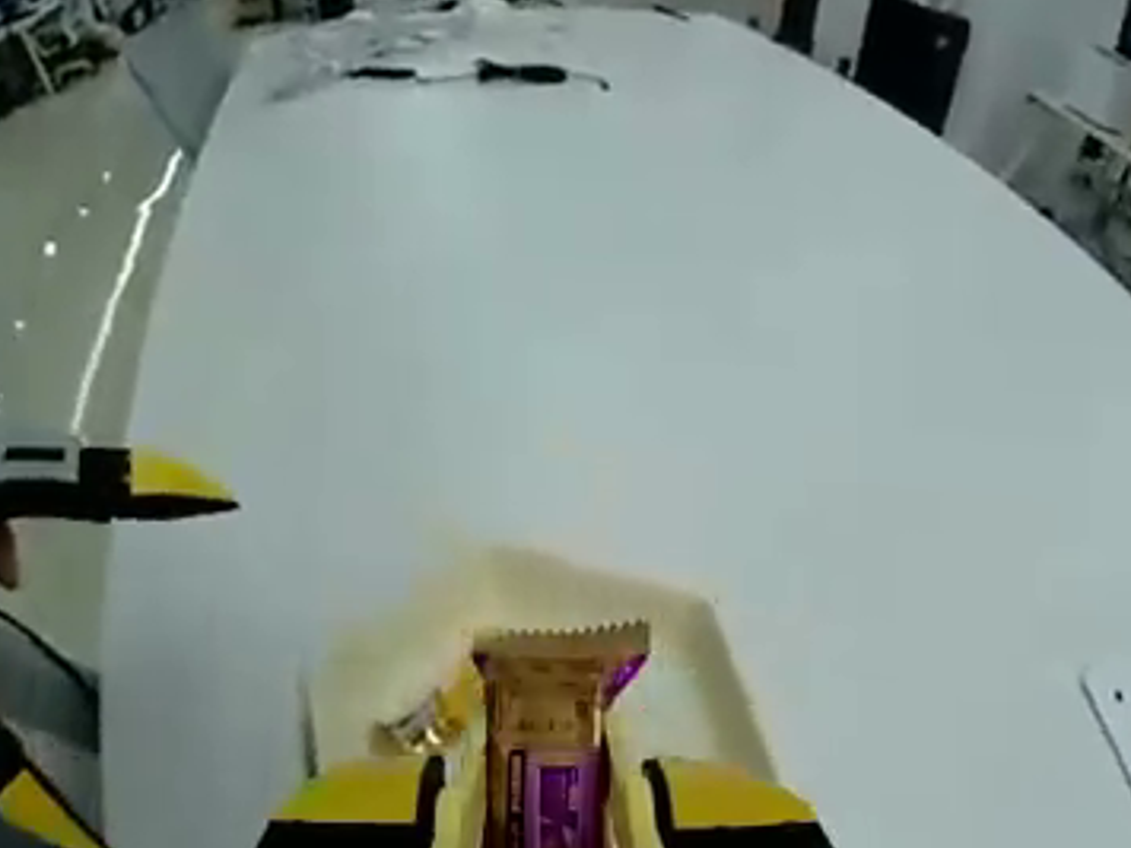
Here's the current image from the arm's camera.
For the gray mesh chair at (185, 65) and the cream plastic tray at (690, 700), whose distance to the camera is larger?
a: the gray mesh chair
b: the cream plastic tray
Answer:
a: the gray mesh chair
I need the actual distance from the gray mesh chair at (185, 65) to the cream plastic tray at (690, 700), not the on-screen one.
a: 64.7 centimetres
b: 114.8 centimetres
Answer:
b: 114.8 centimetres
